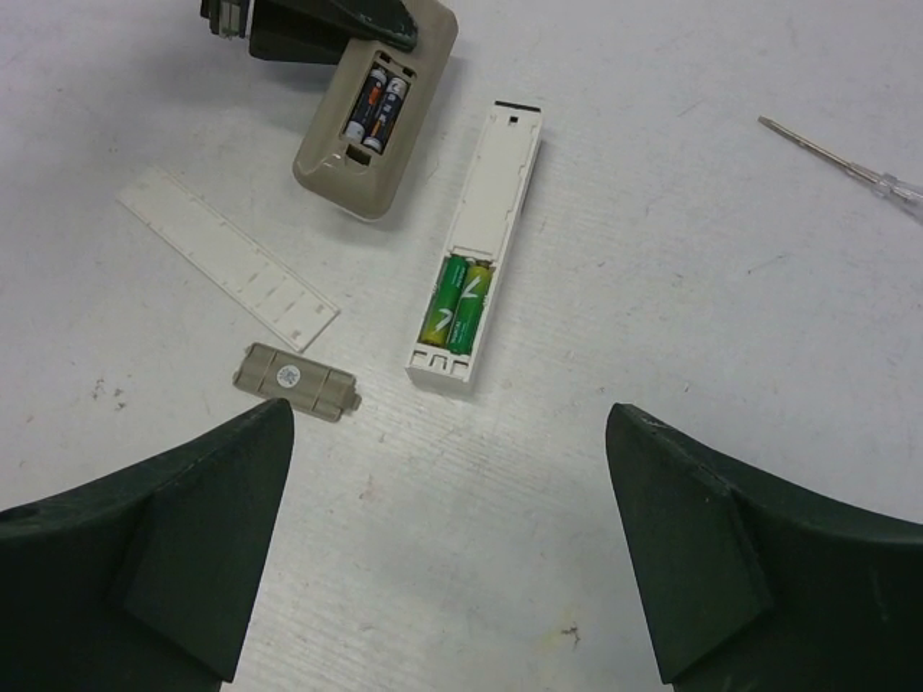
In standard image pixel coordinates, would the check x(the strip) < x(the batteries) pass?
[a] yes
[b] no
Answer: [a]
Would it be a mistake to describe the strip as being to the left of the long remote located at [498, 188] in this photo?
[a] no
[b] yes
Answer: [a]
Trimming the image upward from its lower edge, which of the short remote located at [377, 124] or the strip is the last to be trimmed off?
[a] the strip
[b] the short remote
Answer: [b]
